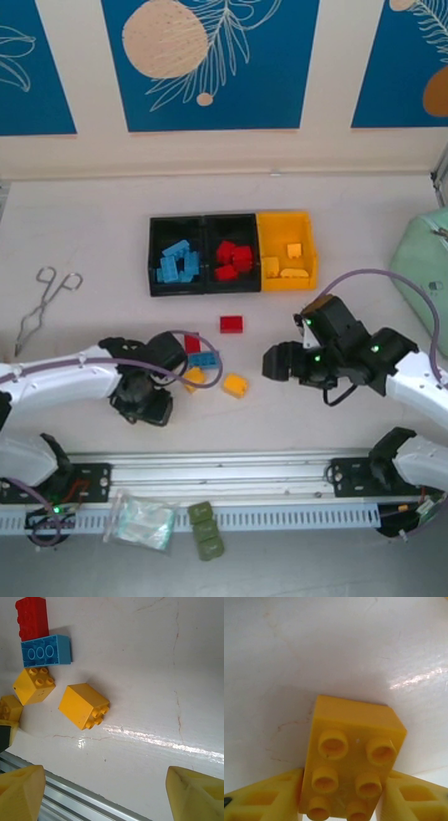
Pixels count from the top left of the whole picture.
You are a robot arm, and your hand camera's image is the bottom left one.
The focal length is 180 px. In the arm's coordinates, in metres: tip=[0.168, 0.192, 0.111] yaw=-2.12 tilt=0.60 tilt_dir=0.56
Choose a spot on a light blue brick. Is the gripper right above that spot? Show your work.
Light blue brick: pixel (46, 649)
Where the gripper would land: (159, 725)
Error right in the picture: about -0.125 m
Error up in the picture: about 0.075 m
Picture right, in the arm's axes = (cos(yaw), sin(yaw)) = (cos(-2.12), sin(-2.12)) = (-0.522, -0.853)
Picture up, in the arm's axes = (-sin(yaw), cos(yaw)) = (0.853, -0.522)
Move = error right * picture right + error up * picture up = -0.125 * (-0.522, -0.853) + 0.075 * (0.853, -0.522) = (0.129, 0.067) m
New position = tip + move = (0.168, 0.192) + (0.129, 0.067) = (0.297, 0.259) m
Length of the move = sqrt(0.129^2 + 0.067^2) = 0.145 m
Lined up (within 0.02 m)? 0.145 >= 0.02, so no
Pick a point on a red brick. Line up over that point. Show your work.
Red brick: pixel (31, 618)
Where the gripper would land: (159, 725)
Error right in the picture: about -0.151 m
Error up in the picture: about 0.110 m
Picture right, in the arm's axes = (cos(yaw), sin(yaw)) = (cos(-2.12), sin(-2.12)) = (-0.522, -0.853)
Picture up, in the arm's axes = (-sin(yaw), cos(yaw)) = (0.853, -0.522)
Move = error right * picture right + error up * picture up = -0.151 * (-0.522, -0.853) + 0.110 * (0.853, -0.522) = (0.173, 0.071) m
New position = tip + move = (0.168, 0.192) + (0.173, 0.071) = (0.341, 0.263) m
Length of the move = sqrt(0.173^2 + 0.071^2) = 0.187 m
Lined up already (within 0.02 m)? 0.187 >= 0.02, so no
